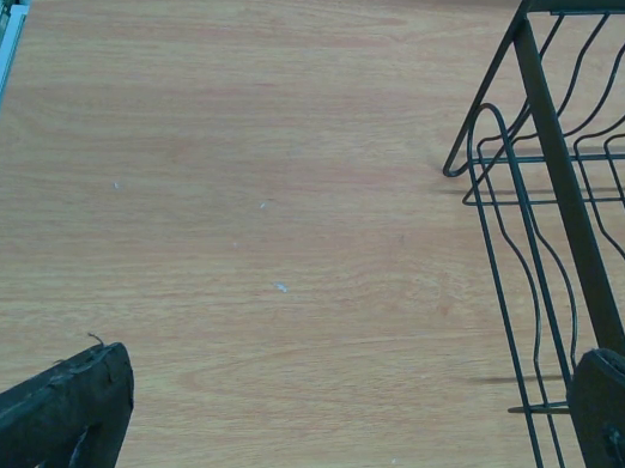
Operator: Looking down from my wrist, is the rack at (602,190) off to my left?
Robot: No
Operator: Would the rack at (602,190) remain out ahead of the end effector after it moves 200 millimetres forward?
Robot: Yes
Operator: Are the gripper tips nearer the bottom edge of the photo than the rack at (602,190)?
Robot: Yes
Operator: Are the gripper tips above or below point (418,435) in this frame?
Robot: Above
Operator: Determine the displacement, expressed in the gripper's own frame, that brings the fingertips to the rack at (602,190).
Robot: Right by 200 millimetres, then down by 78 millimetres, then forward by 273 millimetres
